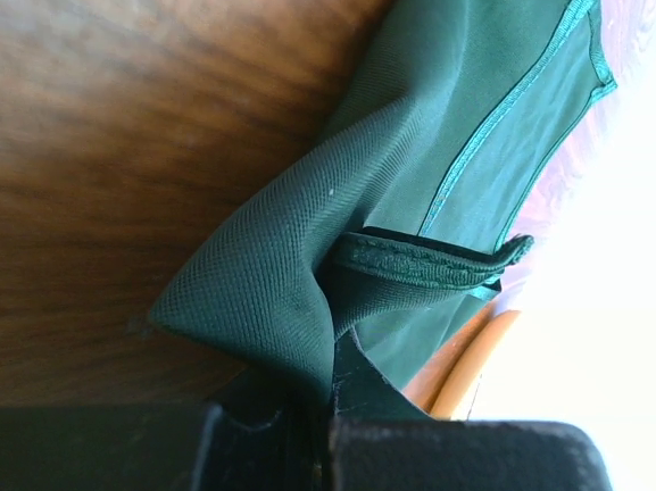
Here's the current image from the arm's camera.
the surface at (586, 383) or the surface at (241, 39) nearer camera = the surface at (241, 39)
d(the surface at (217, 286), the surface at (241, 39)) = 4.7 centimeters
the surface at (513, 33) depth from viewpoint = 16.0 centimeters
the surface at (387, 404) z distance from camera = 7.4 centimeters
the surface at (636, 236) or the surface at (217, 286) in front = the surface at (217, 286)
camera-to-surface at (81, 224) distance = 7.9 centimeters
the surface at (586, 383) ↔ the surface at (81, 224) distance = 72.9 centimeters
